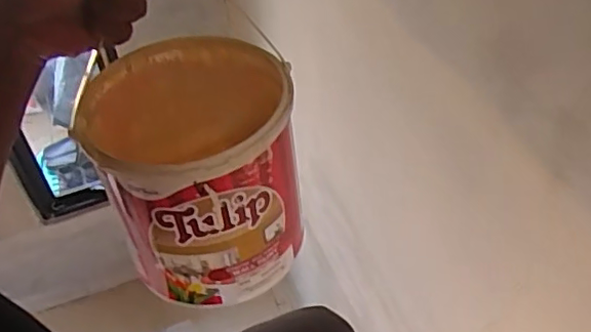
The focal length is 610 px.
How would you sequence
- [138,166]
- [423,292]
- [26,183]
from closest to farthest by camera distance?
[138,166], [423,292], [26,183]

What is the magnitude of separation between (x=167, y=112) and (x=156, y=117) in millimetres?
14

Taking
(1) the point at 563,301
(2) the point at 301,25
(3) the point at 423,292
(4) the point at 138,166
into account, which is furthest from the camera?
(2) the point at 301,25

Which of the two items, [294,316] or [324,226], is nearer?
[294,316]

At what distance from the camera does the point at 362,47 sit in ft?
5.057

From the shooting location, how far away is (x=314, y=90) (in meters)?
1.696

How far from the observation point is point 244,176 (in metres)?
0.473

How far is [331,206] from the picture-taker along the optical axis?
163.1 centimetres

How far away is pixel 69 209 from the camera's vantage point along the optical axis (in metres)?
2.465

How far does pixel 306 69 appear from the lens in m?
1.776

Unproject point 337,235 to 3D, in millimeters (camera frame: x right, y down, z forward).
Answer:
(114, 191, 1682)

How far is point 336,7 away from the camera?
1606mm

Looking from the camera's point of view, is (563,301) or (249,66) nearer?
(249,66)

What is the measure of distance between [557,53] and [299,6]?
1.098 metres

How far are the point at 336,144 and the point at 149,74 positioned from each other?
1.035 m

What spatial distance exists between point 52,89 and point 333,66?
1408mm

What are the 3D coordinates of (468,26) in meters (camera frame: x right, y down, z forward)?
(0.233, -0.189, 0.825)

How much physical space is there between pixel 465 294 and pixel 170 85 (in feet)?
2.059

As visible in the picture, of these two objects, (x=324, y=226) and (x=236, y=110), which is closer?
(x=236, y=110)

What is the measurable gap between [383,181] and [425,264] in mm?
392

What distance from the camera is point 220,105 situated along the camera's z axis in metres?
0.600

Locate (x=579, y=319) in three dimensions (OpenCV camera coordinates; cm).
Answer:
(32.3, 17.4, 69.5)

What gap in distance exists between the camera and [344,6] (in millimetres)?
1599
